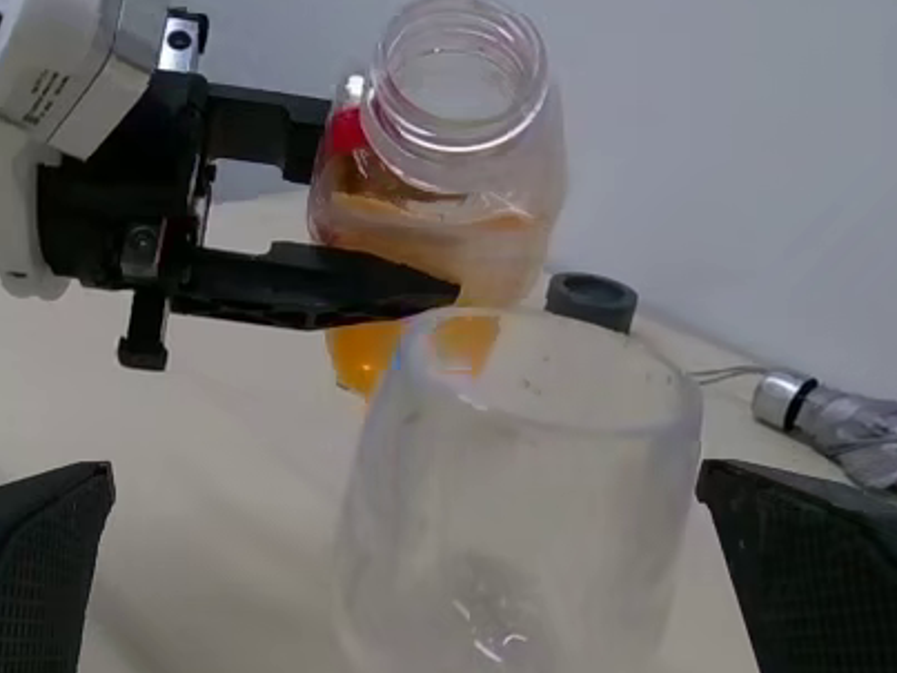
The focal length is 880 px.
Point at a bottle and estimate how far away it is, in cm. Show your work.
Location: (441, 170)
Endpoints: (409, 264), (500, 5)
Span in the image = sqrt((500 - 409)^2 + (264 - 5)^2) = 275 px
Actual span: about 6.6 cm
Depth = focal length * actual span / span in the image = 880 * 6.6 / 275 = 21.1 cm
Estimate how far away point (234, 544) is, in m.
0.382
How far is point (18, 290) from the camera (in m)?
0.245
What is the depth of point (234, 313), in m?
0.241
